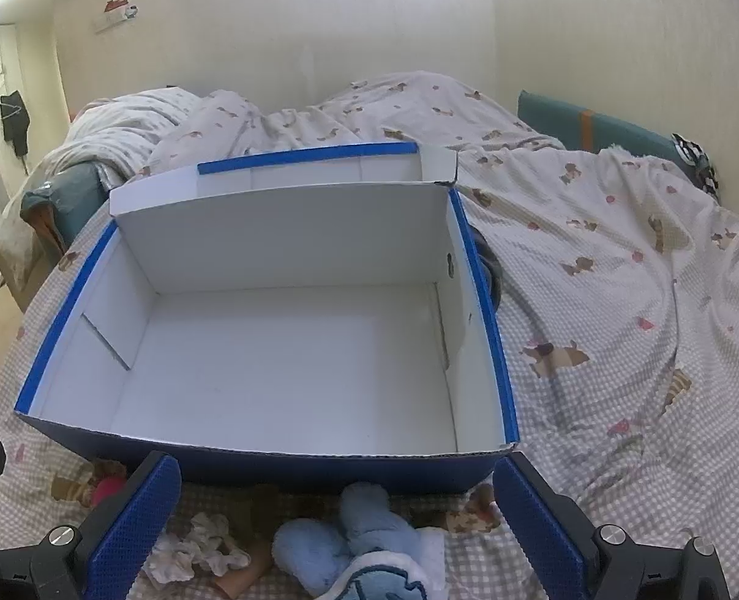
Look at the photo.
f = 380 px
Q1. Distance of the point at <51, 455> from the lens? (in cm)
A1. 24.6cm.

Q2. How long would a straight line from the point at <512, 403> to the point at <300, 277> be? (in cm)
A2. 26.5cm.

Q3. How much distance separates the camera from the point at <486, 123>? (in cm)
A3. 114.7cm.

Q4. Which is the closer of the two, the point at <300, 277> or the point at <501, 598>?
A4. The point at <501, 598>.

